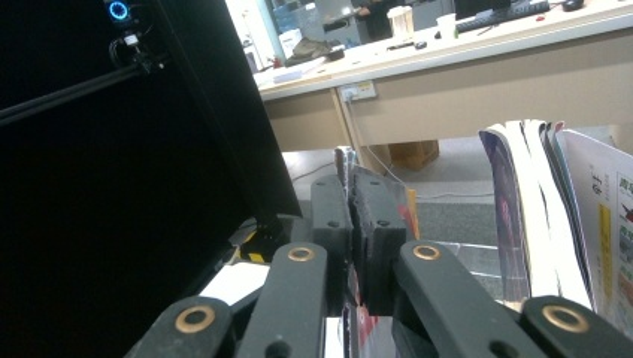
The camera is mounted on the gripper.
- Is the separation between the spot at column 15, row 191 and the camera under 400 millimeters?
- no
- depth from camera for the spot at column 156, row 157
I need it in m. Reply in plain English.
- In camera coordinates, the spot at column 156, row 157 has a depth of 1.381 meters.
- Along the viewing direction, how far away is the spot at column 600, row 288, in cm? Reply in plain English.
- In camera coordinates, the spot at column 600, row 288 has a depth of 25.7 centimeters.
